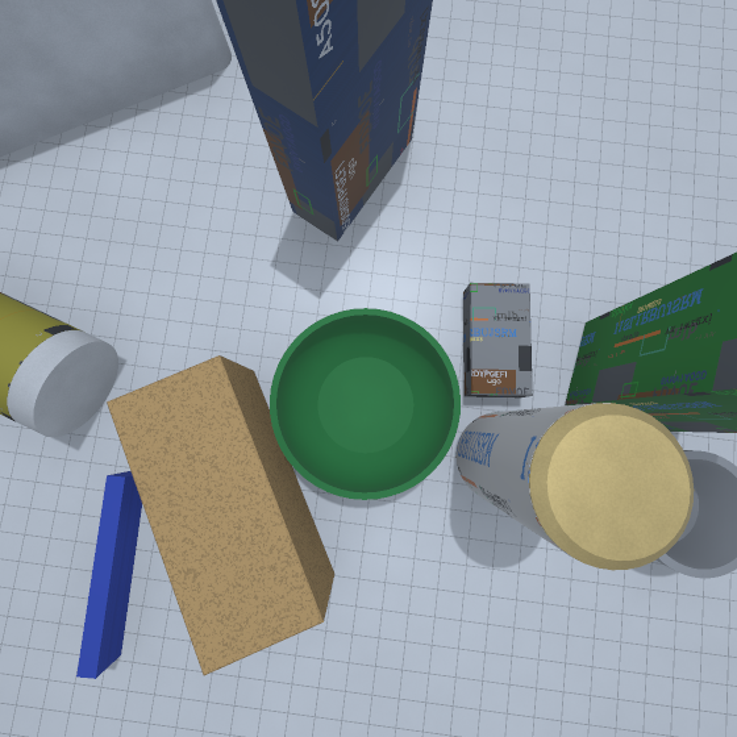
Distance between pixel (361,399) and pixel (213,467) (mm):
98
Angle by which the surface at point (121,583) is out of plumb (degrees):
0
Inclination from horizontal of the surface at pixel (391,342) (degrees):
54
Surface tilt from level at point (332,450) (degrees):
43
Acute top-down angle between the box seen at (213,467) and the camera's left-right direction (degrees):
67
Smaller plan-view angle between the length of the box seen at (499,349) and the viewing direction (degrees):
2
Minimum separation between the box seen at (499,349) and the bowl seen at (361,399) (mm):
13
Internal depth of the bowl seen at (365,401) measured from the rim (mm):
37
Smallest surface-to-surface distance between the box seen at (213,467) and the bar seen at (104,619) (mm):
26
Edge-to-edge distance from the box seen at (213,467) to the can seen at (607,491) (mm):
91
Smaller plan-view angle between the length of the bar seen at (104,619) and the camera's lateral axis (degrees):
85
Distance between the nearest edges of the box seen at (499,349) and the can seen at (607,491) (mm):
9
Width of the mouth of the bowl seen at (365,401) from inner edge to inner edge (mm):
94
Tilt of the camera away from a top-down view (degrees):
7
